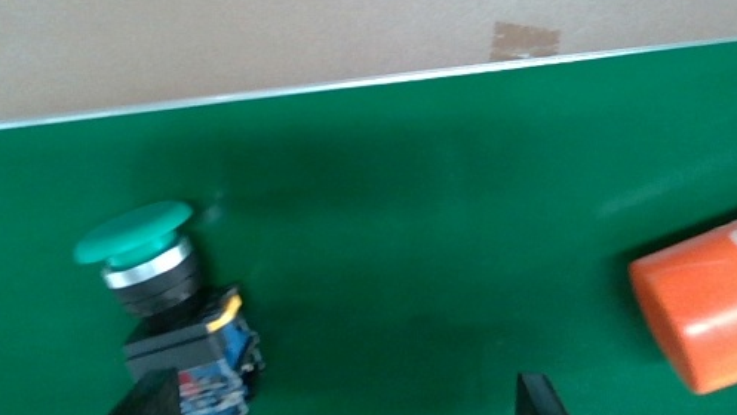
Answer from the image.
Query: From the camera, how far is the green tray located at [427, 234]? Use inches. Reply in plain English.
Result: The green tray located at [427, 234] lies at roughly 8.0 inches from the camera.
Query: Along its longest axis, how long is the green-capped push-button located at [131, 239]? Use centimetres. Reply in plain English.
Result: Measured along its longest side, the green-capped push-button located at [131, 239] is about 4.1 centimetres.
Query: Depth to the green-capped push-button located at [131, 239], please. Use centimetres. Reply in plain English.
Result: The camera sees the green-capped push-button located at [131, 239] at a depth of 19.3 centimetres.
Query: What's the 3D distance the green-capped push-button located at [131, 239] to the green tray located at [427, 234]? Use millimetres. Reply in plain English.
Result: The green-capped push-button located at [131, 239] and the green tray located at [427, 234] are 101 millimetres apart.
